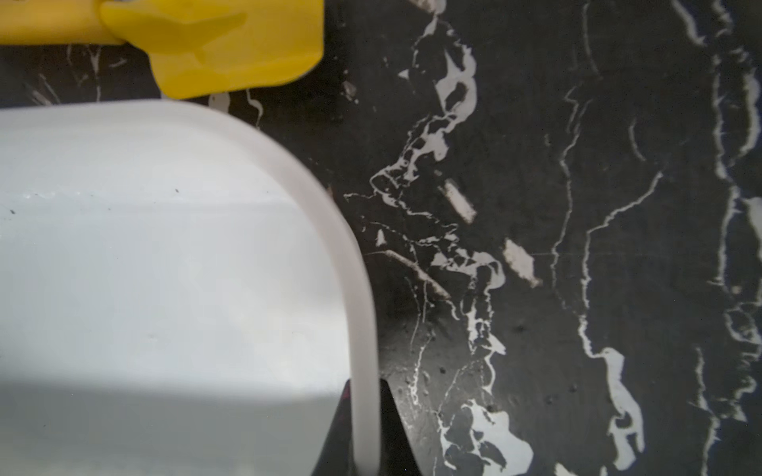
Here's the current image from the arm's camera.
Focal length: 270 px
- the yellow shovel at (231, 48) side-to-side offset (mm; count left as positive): 56
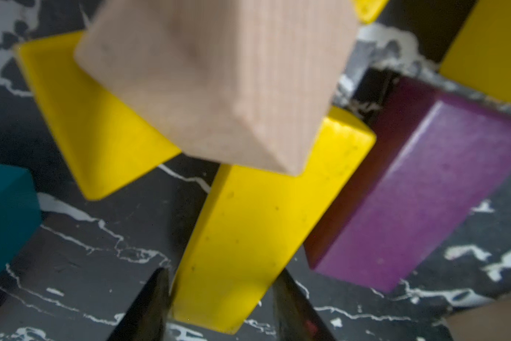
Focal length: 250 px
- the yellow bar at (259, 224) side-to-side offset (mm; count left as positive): -10
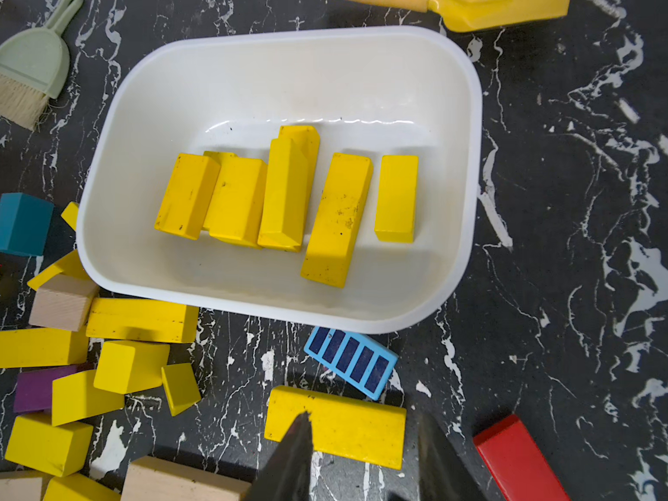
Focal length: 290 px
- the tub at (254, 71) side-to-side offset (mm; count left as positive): 81
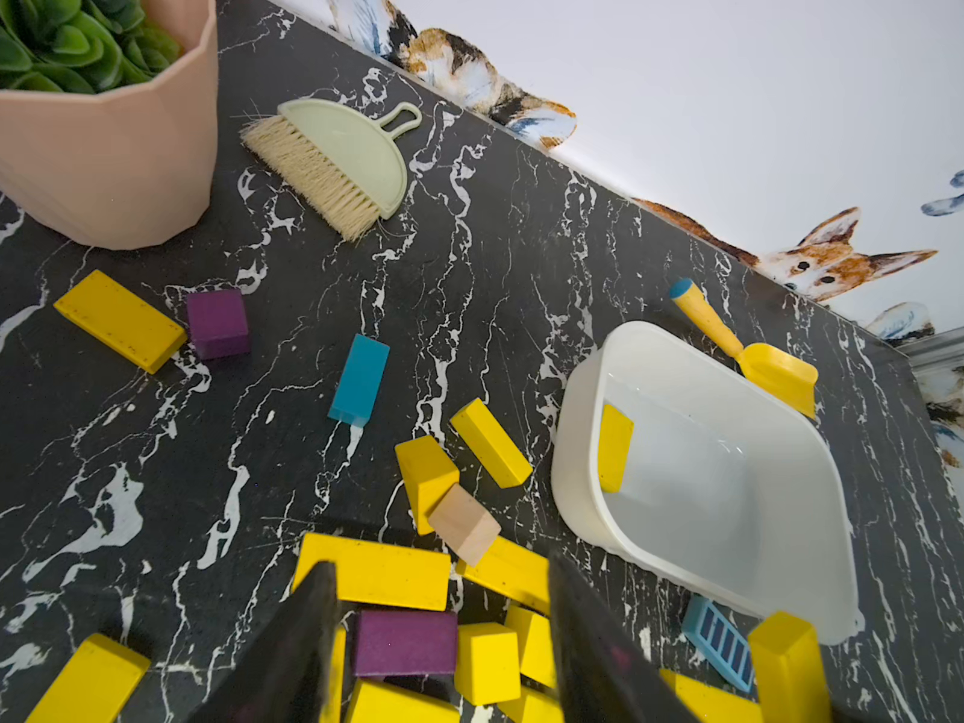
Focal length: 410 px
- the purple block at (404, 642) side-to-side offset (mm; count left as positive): 23
